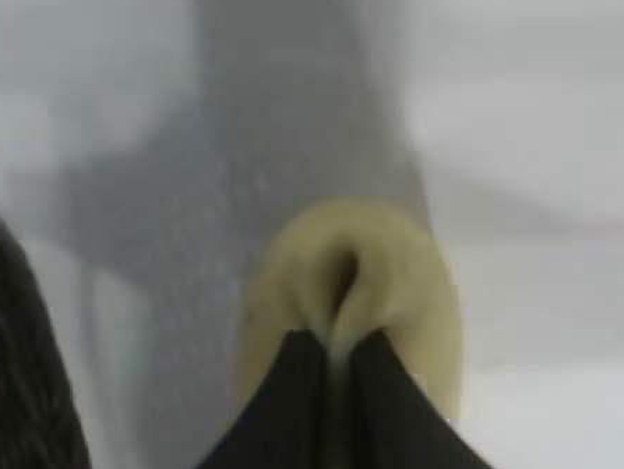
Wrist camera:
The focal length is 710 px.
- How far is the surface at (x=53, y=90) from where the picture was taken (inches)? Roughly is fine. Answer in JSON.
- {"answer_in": 8}
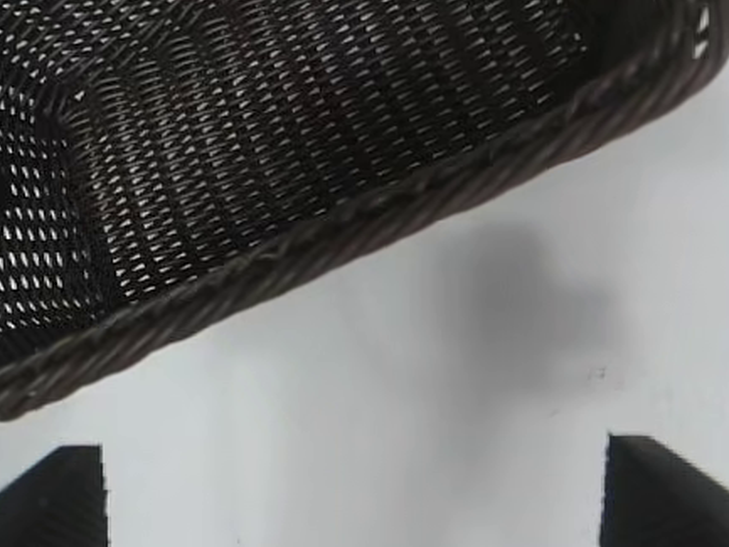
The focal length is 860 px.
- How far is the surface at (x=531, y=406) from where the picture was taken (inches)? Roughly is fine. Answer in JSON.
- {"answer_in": 13}
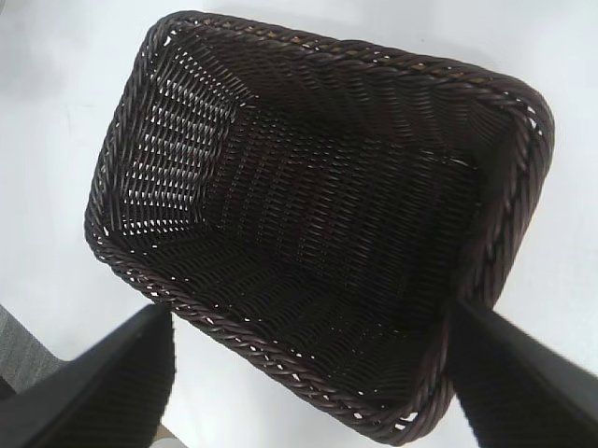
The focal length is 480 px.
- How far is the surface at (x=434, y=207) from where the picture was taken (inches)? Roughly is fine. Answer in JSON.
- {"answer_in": 13}
